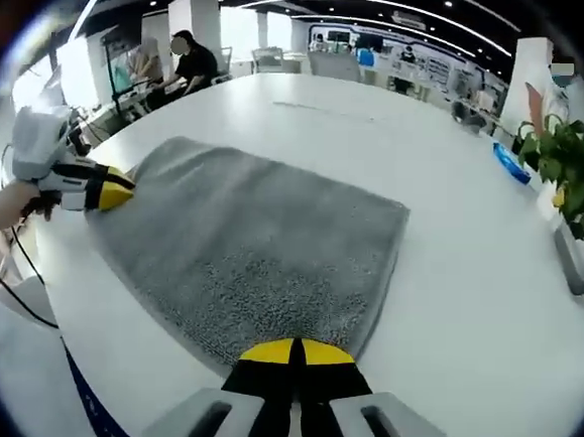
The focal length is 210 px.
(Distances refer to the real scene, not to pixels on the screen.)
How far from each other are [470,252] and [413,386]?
0.472 ft

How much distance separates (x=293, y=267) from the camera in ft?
0.434

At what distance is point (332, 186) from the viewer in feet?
0.614

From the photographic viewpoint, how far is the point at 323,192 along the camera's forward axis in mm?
181

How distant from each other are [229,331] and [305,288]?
2.06 inches

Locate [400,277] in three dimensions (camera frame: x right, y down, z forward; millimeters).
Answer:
(85, 44, 146)

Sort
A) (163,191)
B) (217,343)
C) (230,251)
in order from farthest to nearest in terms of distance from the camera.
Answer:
(163,191)
(230,251)
(217,343)

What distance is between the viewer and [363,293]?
123 millimetres

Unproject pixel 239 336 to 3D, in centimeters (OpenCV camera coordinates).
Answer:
(-3.0, 6.6, 10.4)

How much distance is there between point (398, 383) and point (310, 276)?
9.5 cm

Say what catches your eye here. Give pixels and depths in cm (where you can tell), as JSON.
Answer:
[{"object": "towel", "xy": [255, 241], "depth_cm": 14.4}, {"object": "plant", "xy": [568, 175]}]

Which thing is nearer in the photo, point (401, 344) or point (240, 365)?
point (240, 365)

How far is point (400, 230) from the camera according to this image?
15.9 cm

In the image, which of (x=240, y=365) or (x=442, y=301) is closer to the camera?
(x=240, y=365)

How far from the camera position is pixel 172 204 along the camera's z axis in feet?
0.592

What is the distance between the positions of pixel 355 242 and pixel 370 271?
0.025 meters

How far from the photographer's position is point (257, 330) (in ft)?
0.352

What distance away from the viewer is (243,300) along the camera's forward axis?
0.118 metres
